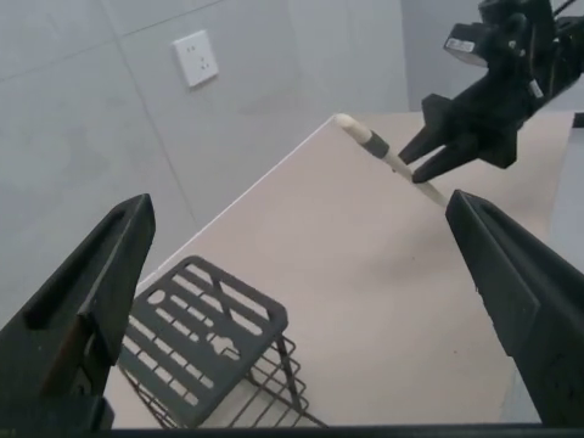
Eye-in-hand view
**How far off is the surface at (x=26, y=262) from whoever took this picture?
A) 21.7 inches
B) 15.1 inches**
A)

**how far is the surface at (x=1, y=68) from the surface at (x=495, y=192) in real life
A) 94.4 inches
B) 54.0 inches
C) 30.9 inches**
C)

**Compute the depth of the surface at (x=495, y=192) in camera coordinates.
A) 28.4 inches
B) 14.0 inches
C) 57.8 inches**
A)

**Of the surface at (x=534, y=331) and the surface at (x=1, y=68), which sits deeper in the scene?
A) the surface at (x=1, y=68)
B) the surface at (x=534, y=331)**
A)

